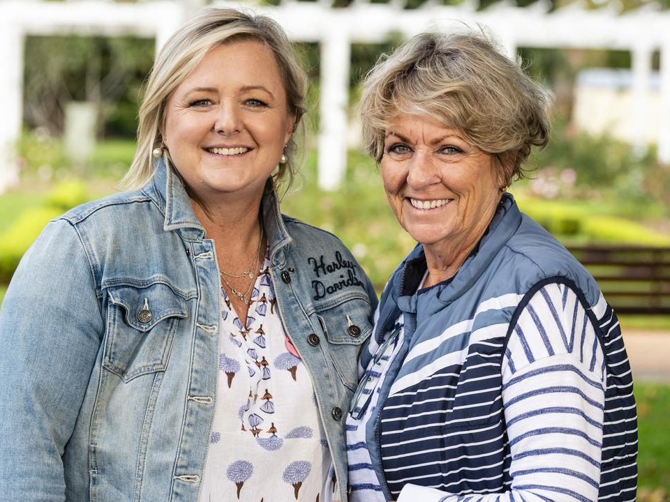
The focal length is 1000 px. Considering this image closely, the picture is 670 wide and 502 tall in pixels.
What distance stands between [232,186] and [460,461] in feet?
2.76

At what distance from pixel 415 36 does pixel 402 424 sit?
2.87 ft

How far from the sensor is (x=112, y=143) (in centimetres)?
3417

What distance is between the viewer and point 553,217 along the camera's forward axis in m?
12.7

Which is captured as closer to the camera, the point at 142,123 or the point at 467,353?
the point at 467,353

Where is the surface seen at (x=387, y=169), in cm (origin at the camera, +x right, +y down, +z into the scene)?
(12, -19, 233)

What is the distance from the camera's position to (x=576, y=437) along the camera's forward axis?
74.0 inches

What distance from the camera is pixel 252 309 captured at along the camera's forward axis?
8.07 ft

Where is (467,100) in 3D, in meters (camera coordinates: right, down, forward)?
(0.28, -0.32, 2.13)

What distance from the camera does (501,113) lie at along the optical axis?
215cm

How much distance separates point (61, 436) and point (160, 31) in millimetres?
13901

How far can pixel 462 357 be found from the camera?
81.4 inches

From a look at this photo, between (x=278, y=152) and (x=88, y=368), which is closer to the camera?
(x=88, y=368)

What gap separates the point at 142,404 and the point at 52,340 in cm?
25

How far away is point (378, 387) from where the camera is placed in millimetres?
2317

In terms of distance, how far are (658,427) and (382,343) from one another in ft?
12.4

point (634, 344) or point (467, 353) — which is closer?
point (467, 353)

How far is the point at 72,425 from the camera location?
2090 millimetres

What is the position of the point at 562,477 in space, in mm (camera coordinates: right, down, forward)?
(433, 430, 1881)

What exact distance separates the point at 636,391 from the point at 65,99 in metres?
22.1

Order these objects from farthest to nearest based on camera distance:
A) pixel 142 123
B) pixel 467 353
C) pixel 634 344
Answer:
pixel 634 344 → pixel 142 123 → pixel 467 353

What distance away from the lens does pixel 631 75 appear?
2946 cm

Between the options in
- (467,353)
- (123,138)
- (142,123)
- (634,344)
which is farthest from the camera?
(123,138)
